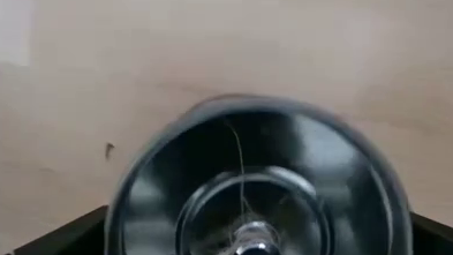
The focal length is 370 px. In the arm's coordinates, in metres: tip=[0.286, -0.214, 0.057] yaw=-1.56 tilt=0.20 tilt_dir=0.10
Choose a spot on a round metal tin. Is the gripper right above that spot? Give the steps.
Round metal tin: at (255, 248)
Going straight down, the gripper lands at: (257, 226)
Gap right in the picture ≈ -0.003 m
Gap up in the picture ≈ 0.003 m
Picture right, in the arm's axes = (cos(yaw), sin(yaw)) = (cos(-1.56), sin(-1.56)) = (0.011, -1.000)
Picture up, in the arm's axes = (-sin(yaw), cos(yaw)) = (1.000, 0.011)
Move = gap right × picture right + gap up × picture up = -0.003 × (0.011, -1.000) + 0.003 × (1.000, 0.011) = (0.003, 0.003) m
New position = tip + move = (0.286, -0.214) + (0.003, 0.003) = (0.289, -0.211) m
Distance to move = √(0.003² + 0.003²) = 0.004 m
Lined up (within 0.02 m)? 0.004 < 0.02, so yes
